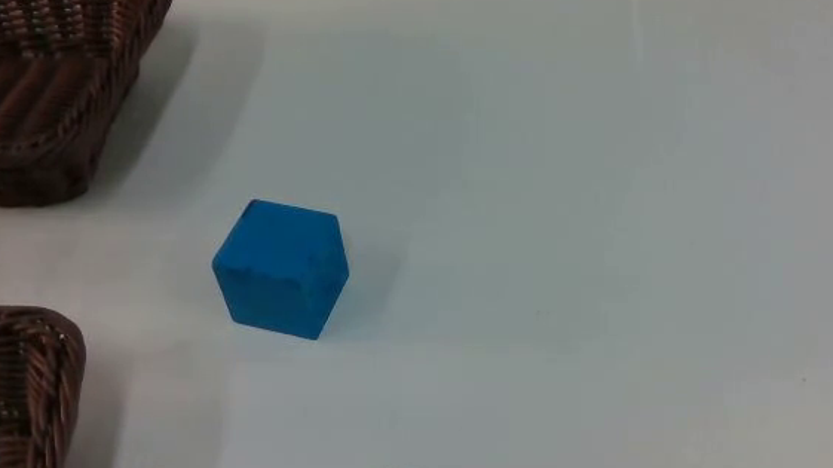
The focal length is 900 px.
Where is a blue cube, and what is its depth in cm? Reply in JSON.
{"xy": [281, 268], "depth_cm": 45.0}
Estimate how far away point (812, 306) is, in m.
0.481
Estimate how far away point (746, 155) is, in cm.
55.9
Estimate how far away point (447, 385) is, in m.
0.458
